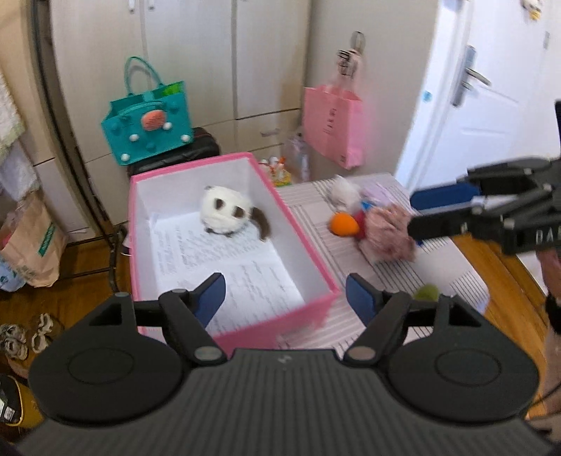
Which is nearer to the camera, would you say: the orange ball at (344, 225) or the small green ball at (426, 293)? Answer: the small green ball
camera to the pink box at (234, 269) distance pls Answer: 39.4 centimeters
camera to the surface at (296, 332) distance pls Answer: 29.0 centimeters
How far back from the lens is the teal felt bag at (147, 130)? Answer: 73.7 centimeters
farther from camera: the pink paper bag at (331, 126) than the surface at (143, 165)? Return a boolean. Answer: true
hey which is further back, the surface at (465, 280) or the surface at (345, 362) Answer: the surface at (465, 280)
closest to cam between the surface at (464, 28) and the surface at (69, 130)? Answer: the surface at (464, 28)
